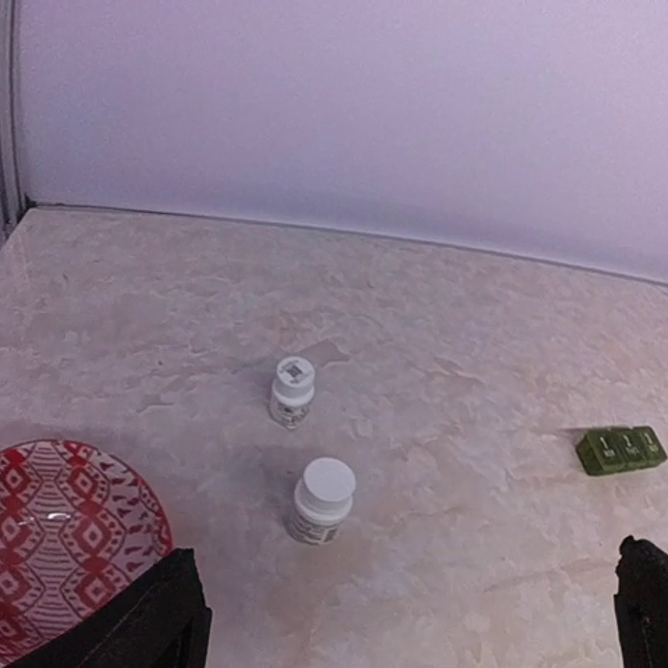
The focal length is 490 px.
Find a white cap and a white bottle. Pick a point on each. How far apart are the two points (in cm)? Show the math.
White cap: at (295, 375), depth: about 31.6 cm
White bottle: at (326, 486), depth: about 25.4 cm
Offset across the image: about 6.2 cm
Depth offset = 31.6 - 25.4 = 6.2 cm
Distance = sqrt(offset across the image^2 + depth offset^2) = sqrt(6.2^2 + 6.2^2) = 8.8 cm
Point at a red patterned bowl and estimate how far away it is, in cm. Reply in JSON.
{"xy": [60, 525], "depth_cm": 20.4}
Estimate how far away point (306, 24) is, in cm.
41.2
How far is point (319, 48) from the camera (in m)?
0.432
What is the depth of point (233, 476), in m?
0.300
